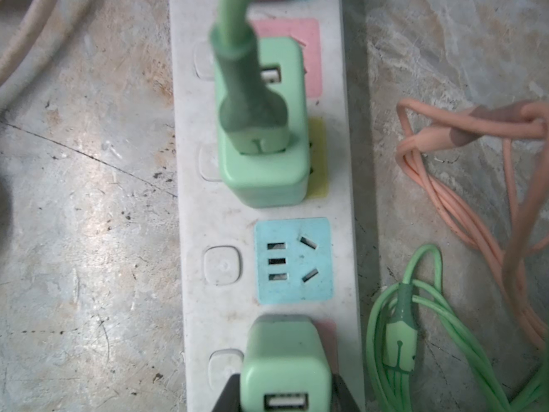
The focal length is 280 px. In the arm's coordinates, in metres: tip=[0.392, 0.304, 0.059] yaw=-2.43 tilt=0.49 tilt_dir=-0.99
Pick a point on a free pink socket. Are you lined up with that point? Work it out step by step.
Free pink socket: pixel (301, 30)
Where the gripper would land: (281, 389)
Error right in the image ≈ 0.012 m
Error up in the image ≈ 0.133 m
Image right, in the arm's axes = (cos(yaw), sin(yaw)) = (cos(-2.43), sin(-2.43)) = (-0.757, -0.653)
Image up, in the arm's axes = (-sin(yaw), cos(yaw)) = (0.653, -0.757)
Move = error right * image right + error up * image up = 0.012 * (-0.757, -0.653) + 0.133 * (0.653, -0.757) = (0.078, -0.109) m
New position = tip + move = (0.392, 0.304) + (0.078, -0.109) = (0.470, 0.195) m
Distance to move = sqrt(0.078^2 + (-0.109)^2) = 0.134 m
Lined up (within 0.02 m)? 0.134 >= 0.02, so no
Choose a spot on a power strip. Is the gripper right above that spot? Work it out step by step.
Power strip: pixel (246, 277)
Where the gripper would land: (281, 389)
Error right in the image ≈ -0.013 m
Error up in the image ≈ 0.031 m
Image right, in the arm's axes = (cos(yaw), sin(yaw)) = (cos(-2.43), sin(-2.43)) = (-0.757, -0.653)
Image up, in the arm's axes = (-sin(yaw), cos(yaw)) = (0.653, -0.757)
Move = error right * image right + error up * image up = -0.013 * (-0.757, -0.653) + 0.031 * (0.653, -0.757) = (0.030, -0.015) m
New position = tip + move = (0.392, 0.304) + (0.030, -0.015) = (0.422, 0.289) m
Distance to move = sqrt(0.030^2 + (-0.015)^2) = 0.034 m
Lined up (within 0.02 m)? 0.034 >= 0.02, so no
